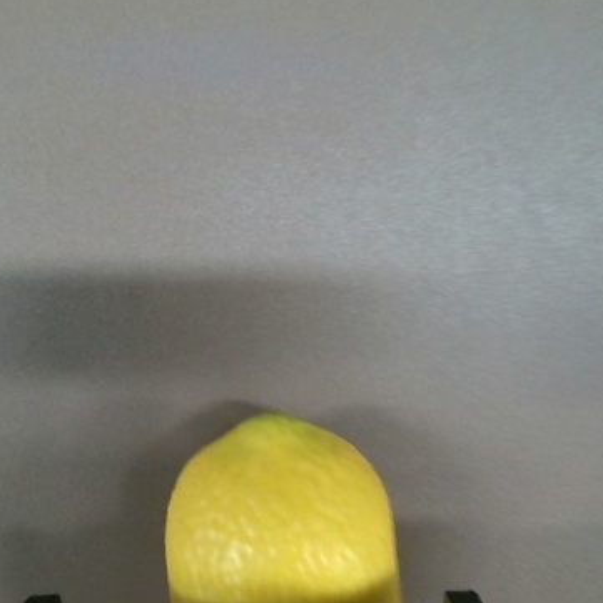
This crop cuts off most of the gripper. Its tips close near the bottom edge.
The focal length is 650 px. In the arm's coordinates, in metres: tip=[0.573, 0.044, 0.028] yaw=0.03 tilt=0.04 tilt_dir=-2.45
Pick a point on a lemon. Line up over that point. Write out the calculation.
Lemon: at (281, 552)
Where the gripper would land: (255, 602)
Error right in the picture ≈ 0.009 m
Error up in the picture ≈ 0.023 m
Picture right, in the arm's axes = (cos(yaw), sin(yaw)) = (cos(0.03), sin(0.03)) = (1.000, 0.030)
Picture up, in the arm's axes = (-sin(yaw), cos(yaw)) = (-0.030, 1.000)
Move = error right × picture right + error up × picture up = 0.009 × (1.000, 0.030) + 0.023 × (-0.030, 1.000) = (0.008, 0.023) m
New position = tip + move = (0.573, 0.044) + (0.008, 0.023) = (0.581, 0.067) m
Length of the move = √(0.008² + 0.023²) = 0.024 m
Lined up already (within 0.02 m)? 0.024 ≥ 0.02, so no
